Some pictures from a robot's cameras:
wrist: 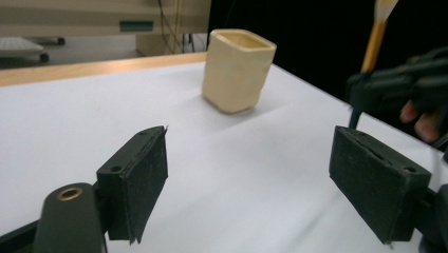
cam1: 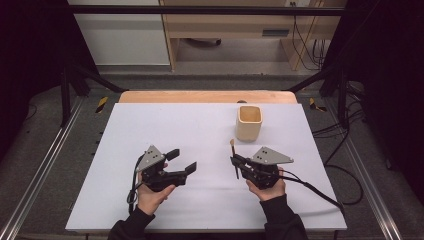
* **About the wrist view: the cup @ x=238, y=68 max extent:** 5.6 inches
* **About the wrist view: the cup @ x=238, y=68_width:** 3.7 inches
